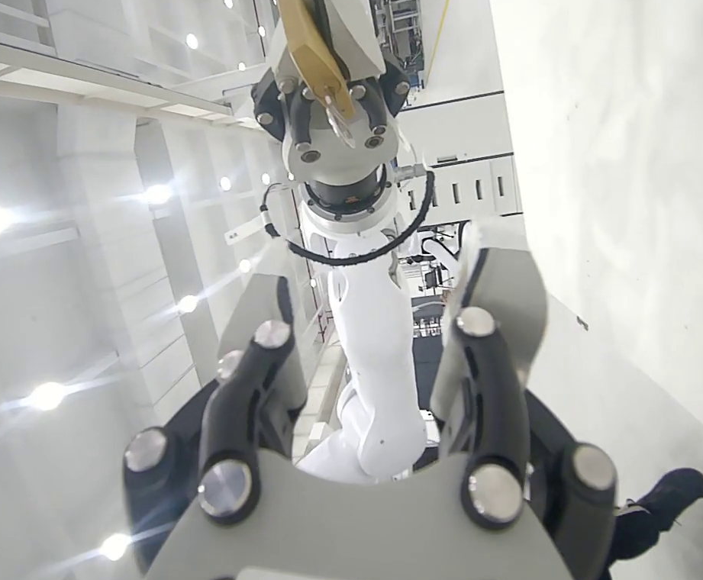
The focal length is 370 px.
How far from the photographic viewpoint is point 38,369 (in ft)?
8.559

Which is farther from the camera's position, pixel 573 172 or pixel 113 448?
pixel 113 448

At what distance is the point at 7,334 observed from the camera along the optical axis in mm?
2410

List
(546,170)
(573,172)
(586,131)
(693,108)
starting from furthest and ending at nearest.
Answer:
1. (546,170)
2. (573,172)
3. (586,131)
4. (693,108)

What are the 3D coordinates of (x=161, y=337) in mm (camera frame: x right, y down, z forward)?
(-1856, 463, 3663)

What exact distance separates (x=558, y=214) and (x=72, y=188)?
3.597 metres

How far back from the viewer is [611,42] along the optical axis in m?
0.257

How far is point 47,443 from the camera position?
8.700 feet

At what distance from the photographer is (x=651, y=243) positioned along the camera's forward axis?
27.7cm

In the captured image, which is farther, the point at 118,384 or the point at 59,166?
the point at 118,384

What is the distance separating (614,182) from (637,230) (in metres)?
0.047

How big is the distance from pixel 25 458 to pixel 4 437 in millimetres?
222

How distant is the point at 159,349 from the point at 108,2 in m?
3.337

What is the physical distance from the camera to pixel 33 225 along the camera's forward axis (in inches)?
101.09

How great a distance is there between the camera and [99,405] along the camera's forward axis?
9.975ft

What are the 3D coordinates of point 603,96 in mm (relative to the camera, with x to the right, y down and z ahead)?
(216, -164, 286)

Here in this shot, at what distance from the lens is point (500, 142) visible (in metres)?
1.765

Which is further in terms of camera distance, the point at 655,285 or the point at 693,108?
the point at 655,285

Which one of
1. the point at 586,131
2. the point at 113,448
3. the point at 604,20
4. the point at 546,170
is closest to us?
the point at 604,20

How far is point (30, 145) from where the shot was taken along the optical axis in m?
2.515

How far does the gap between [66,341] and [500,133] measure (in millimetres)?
3359

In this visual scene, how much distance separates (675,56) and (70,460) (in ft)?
12.383

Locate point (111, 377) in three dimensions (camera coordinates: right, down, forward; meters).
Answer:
(-2.025, 0.743, 3.153)
